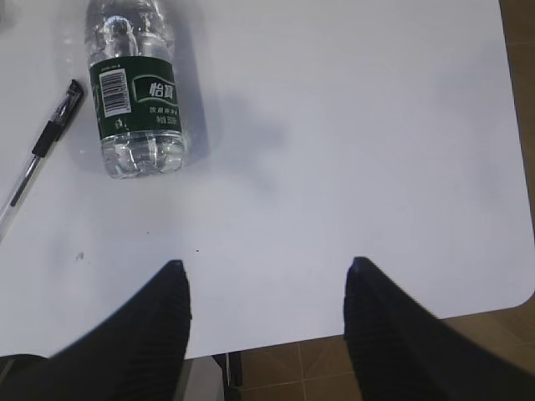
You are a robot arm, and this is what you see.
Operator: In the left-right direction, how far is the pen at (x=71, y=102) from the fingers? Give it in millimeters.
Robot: Probably 154 millimeters left.
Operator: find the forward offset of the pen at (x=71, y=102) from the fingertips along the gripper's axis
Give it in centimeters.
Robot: 24.2 centimeters or so.
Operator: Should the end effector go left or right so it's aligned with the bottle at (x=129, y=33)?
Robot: Left!
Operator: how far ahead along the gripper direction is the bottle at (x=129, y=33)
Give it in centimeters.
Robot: Around 21.8 centimeters to go.
